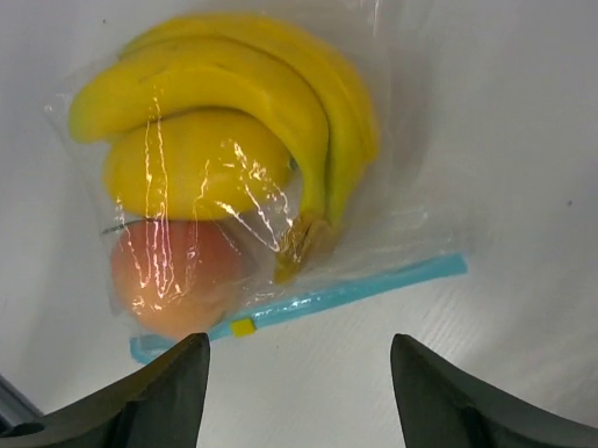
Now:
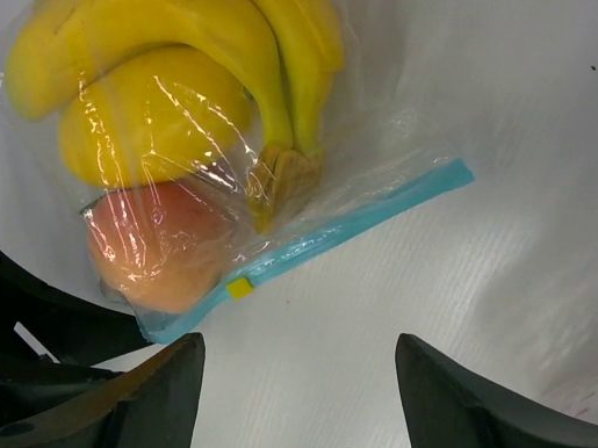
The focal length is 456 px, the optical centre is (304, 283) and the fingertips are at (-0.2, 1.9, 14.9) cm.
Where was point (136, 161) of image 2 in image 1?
[180, 200]
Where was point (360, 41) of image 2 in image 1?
[393, 142]
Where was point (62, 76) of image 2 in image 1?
[128, 114]
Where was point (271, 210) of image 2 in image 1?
[296, 267]
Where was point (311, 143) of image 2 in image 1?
[339, 216]
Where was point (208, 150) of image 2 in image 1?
[248, 204]
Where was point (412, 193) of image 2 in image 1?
[414, 273]
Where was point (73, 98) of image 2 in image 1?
[127, 133]
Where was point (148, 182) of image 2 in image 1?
[192, 220]
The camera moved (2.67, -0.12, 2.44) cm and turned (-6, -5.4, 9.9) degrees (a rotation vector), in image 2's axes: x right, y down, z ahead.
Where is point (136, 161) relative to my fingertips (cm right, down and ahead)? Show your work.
In image 1: (180, 200)
Lens distortion: small
With the camera's turn undone = (180, 200) rotated by (6, 5.4, -9.9) degrees = (206, 171)
Disparity in x = 206 - 136 = 70 px
Pixels from centre = 206 - 304 = -98 px
Depth = (focal length · move right - pixels from centre · move ahead) / disparity = (456 · 2.67 - (-98) · 2.44) / 70 = (1217.52 - (-239.12)) / 70 = 1456.64 / 70 = 20.8 cm
Right of the camera = (x - centre x) · depth / focal length = (136 - 304) · 20.8 / 456 = -7.7 cm
Down from the camera = (y - centre y) · depth / focal length = (161 - 283) · 20.8 / 456 = -5.6 cm
Offset = (right, down, depth) - fingertips = (-7.7, -5.6, 20.8) - (-0.2, 1.9, 14.9) = (-7.5, -7.5, 5.9) cm
Between the fingers? no
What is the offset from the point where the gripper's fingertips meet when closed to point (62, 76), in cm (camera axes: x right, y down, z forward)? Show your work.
In image 1: (128, 114)
Lens distortion: small
With the camera's turn undone = (128, 114) rotated by (6, 5.4, -9.9) degrees = (139, 95)
Disparity in x = 139 - 62 = 77 px
Pixels from centre = 139 - 304 = -165 px
Depth = (focal length · move right - pixels from centre · move ahead) / disparity = (456 · 2.67 - (-165) · 2.44) / 77 = (1217.52 - (-402.6)) / 77 = 1620.12 / 77 = 21.0 cm
Right of the camera ≈ -11.3 cm
Down from the camera ≈ -9.7 cm
Offset = (right, down, depth) - fingertips = (-11.3, -9.7, 21.0) - (-0.2, 1.9, 14.9) = (-11.1, -11.6, 6.1) cm
Between the fingers? no
